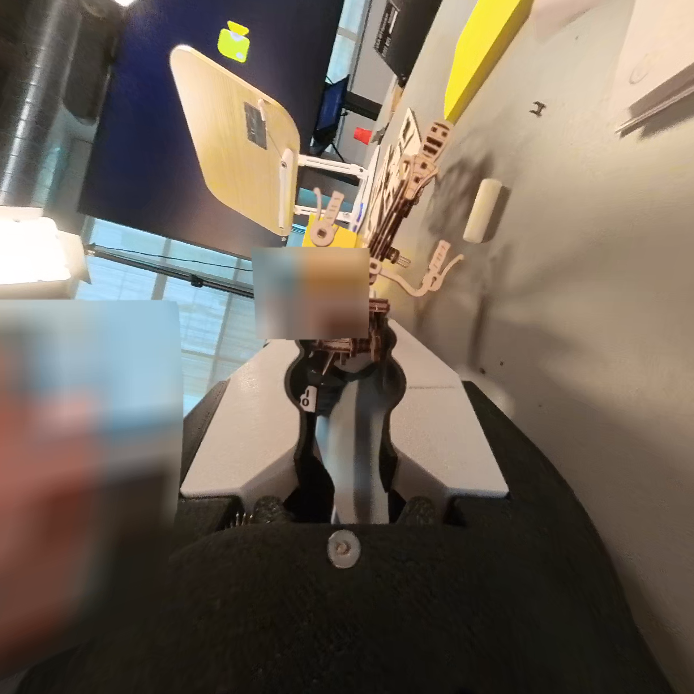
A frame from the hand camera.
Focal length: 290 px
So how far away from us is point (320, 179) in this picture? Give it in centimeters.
250.1 centimeters from the camera.
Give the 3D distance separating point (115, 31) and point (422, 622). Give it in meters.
That's roughly 2.264 meters.
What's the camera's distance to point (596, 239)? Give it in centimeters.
It's 8.6 centimeters away.
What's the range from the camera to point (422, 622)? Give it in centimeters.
Somewhere near 4.2 centimeters.
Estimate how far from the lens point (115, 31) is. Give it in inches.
It's 53.1 inches away.
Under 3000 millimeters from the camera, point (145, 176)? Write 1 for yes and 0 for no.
1
